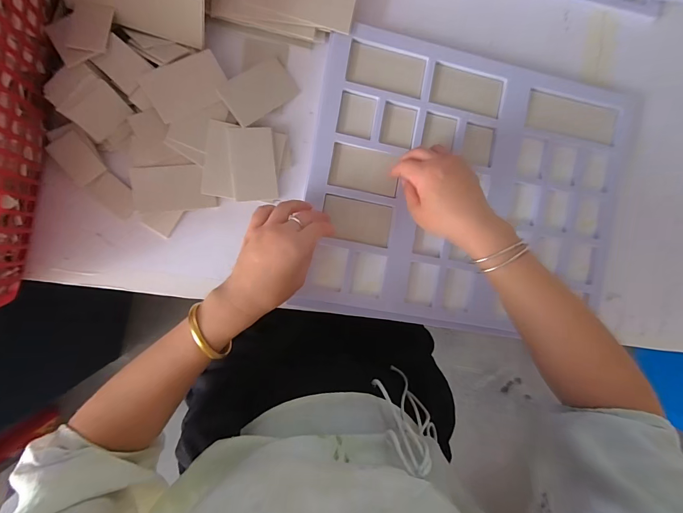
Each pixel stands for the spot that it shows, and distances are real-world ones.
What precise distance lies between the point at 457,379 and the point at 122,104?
54.21 inches

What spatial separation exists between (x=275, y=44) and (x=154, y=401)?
0.428 m

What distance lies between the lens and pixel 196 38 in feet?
1.316

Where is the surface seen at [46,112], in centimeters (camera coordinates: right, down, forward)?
(-33.0, -16.0, 39.0)

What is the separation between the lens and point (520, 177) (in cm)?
48.0

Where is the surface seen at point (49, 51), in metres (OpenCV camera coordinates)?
(-0.314, -0.220, 0.375)

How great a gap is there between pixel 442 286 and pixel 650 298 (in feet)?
1.191

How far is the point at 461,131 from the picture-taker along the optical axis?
0.459 meters

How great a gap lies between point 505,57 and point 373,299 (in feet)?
1.309

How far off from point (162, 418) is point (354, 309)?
9.36 inches

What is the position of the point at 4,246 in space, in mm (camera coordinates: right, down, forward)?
(-349, -10, 361)

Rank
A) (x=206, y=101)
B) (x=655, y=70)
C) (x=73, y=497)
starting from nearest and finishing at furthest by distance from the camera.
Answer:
(x=73, y=497)
(x=206, y=101)
(x=655, y=70)

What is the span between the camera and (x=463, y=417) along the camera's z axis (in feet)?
4.476

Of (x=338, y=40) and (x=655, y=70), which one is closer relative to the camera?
(x=338, y=40)

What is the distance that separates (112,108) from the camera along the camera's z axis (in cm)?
38.9

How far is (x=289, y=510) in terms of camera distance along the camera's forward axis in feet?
0.823

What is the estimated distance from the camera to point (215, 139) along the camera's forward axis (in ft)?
1.358

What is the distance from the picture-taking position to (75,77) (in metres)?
0.368

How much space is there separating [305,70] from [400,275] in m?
0.286

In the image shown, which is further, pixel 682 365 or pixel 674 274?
pixel 682 365

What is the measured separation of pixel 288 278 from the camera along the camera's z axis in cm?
35.9

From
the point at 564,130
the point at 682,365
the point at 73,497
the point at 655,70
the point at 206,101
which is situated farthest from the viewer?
the point at 682,365
